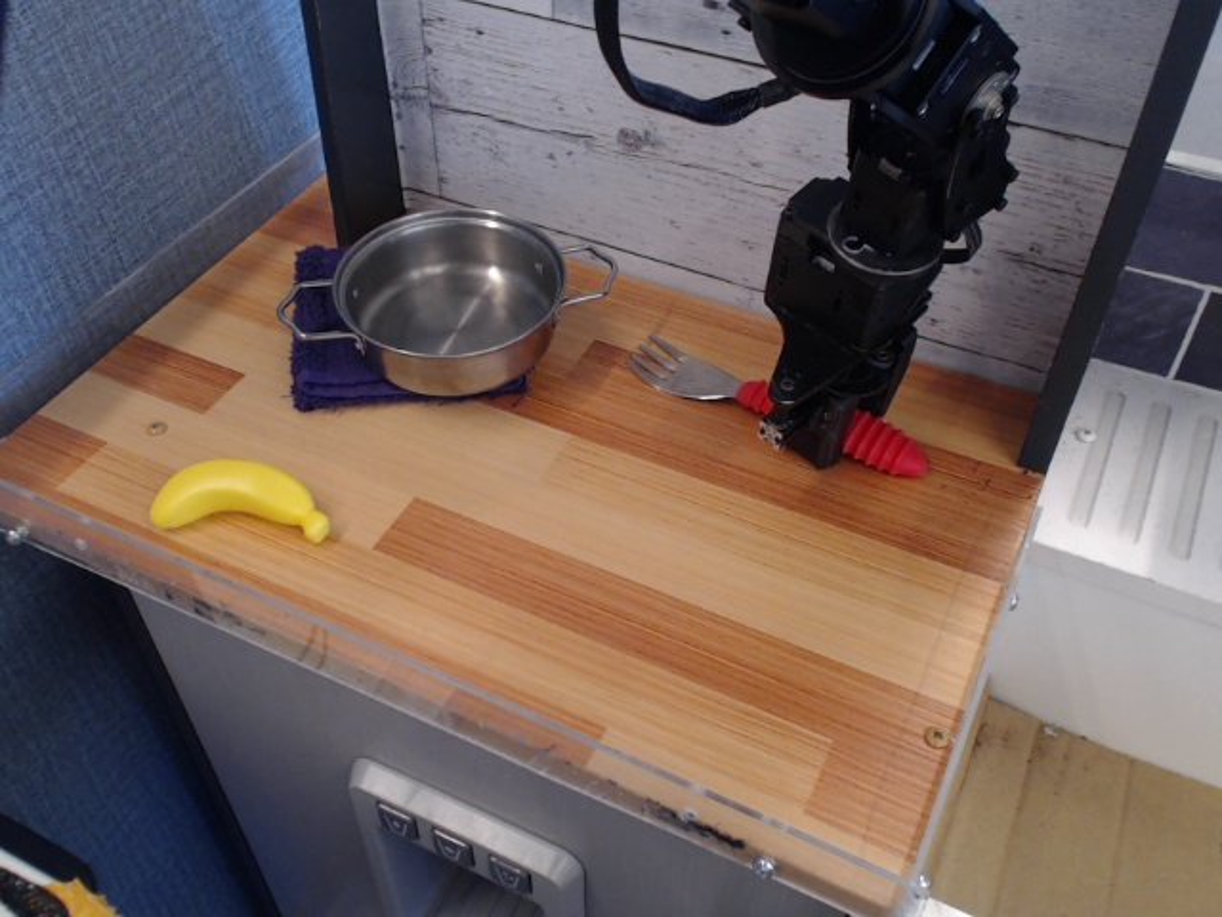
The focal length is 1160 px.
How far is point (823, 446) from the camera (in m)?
0.450
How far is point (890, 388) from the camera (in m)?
0.474
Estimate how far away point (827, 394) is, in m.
0.432
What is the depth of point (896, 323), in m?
0.434
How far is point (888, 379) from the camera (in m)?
0.468
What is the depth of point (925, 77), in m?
0.319
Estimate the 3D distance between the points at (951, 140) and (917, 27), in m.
0.071
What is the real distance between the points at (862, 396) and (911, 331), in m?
0.041
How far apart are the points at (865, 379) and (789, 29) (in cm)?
22.2
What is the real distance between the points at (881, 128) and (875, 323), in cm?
6.9
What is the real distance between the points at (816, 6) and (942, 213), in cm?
13.6
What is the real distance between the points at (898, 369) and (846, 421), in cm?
3.6
